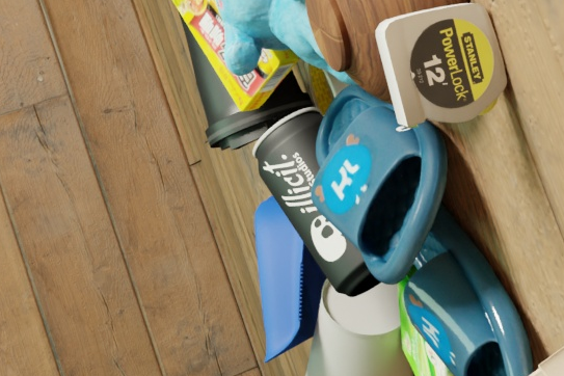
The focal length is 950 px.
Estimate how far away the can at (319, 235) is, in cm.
79.7
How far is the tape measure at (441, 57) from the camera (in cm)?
51.3
